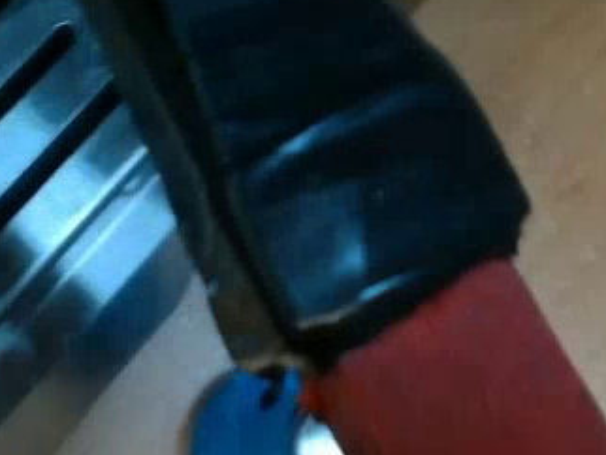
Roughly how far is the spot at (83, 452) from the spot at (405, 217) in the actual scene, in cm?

Approximately 19.6 centimetres

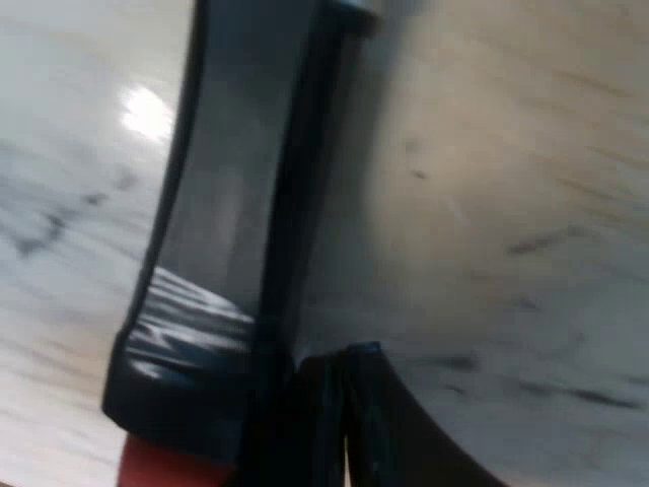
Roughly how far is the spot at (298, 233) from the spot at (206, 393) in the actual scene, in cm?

Approximately 3.0 centimetres

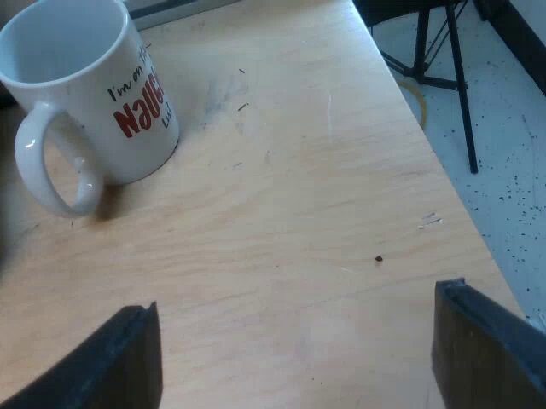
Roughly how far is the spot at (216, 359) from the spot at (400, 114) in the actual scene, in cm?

Approximately 20.1 centimetres

